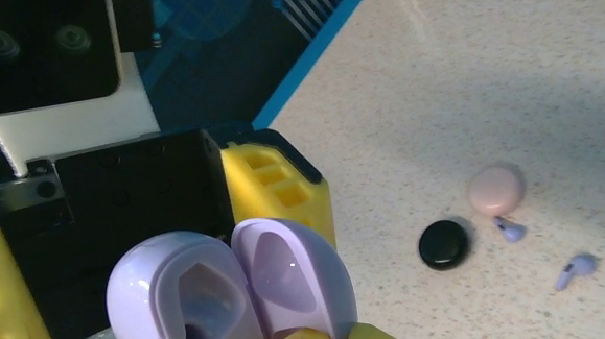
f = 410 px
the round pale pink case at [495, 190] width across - 5.0 cm
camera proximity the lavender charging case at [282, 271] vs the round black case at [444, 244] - The lavender charging case
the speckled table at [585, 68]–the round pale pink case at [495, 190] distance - 15.7 cm
